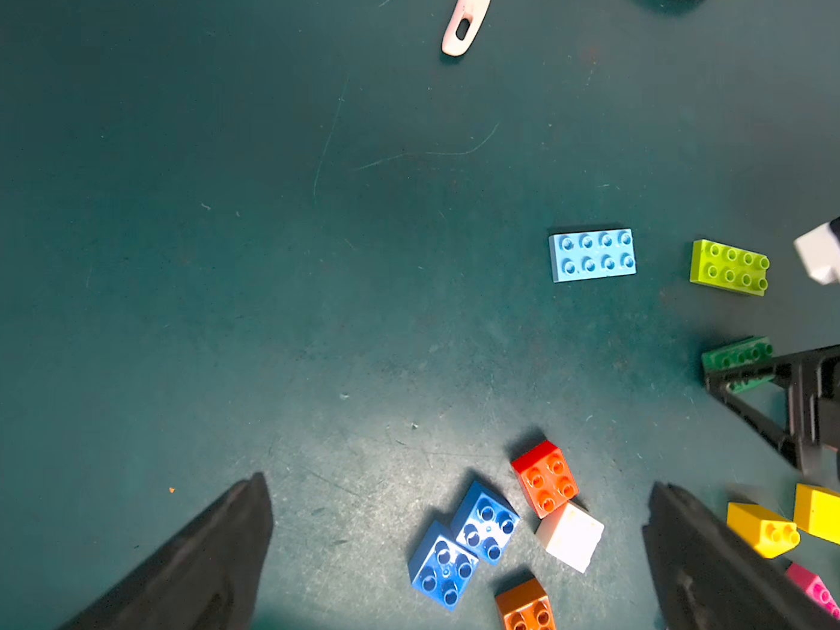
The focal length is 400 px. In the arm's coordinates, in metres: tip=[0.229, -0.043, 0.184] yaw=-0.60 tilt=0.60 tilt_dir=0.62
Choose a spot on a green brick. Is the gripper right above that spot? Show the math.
Green brick: at (724, 267)
Where the gripper would land: (400, 389)
Gap right in the image: about 0.246 m
Gap up in the image: about 0.079 m
Image right, in the arm's axes = (cos(yaw), sin(yaw)) = (cos(-0.60), sin(-0.60)) = (0.825, -0.565)
Image up, in the arm's axes = (-sin(yaw), cos(yaw)) = (0.565, 0.825)
Move = gap right * image right + gap up * image up = 0.246 * (0.825, -0.565) + 0.079 * (0.565, 0.825) = (0.248, -0.074) m
Goal = tip + move = (0.229, -0.043) + (0.248, -0.074) = (0.477, -0.117) m
Length of the move = sqrt(0.248^2 + (-0.074)^2) = 0.259 m
Lined up (within 0.02 m)? 0.259 >= 0.02, so no
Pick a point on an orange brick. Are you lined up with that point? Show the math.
Orange brick: at (523, 605)
Where the gripper would land: (400, 389)
Gap right in the image: about 0.079 m
Gap up in the image: about -0.129 m
Image right, in the arm's axes = (cos(yaw), sin(yaw)) = (cos(-0.60), sin(-0.60)) = (0.825, -0.565)
Image up, in the arm's axes = (-sin(yaw), cos(yaw)) = (0.565, 0.825)
Move = gap right * image right + gap up * image up = 0.079 * (0.825, -0.565) + (-0.129) * (0.565, 0.825) = (-0.008, -0.151) m
Goal = tip + move = (0.229, -0.043) + (-0.008, -0.151) = (0.221, -0.194) m
Length of the move = sqrt((-0.008)^2 + (-0.151)^2) = 0.151 m
Lined up (within 0.02 m)? 0.151 >= 0.02, so no
